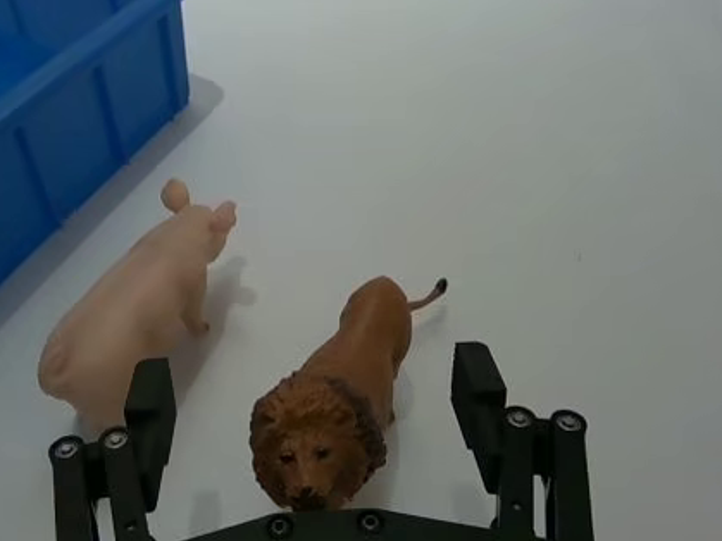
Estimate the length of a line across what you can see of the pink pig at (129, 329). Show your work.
True size ≈ 8.8 cm
Opposite edges: (70, 406), (231, 201)
Apparent size = √((231 - 70)² + (406 - 201)²) = 261 px
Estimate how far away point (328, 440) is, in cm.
15.3
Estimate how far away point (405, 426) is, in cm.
22.9
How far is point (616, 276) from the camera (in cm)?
27.4
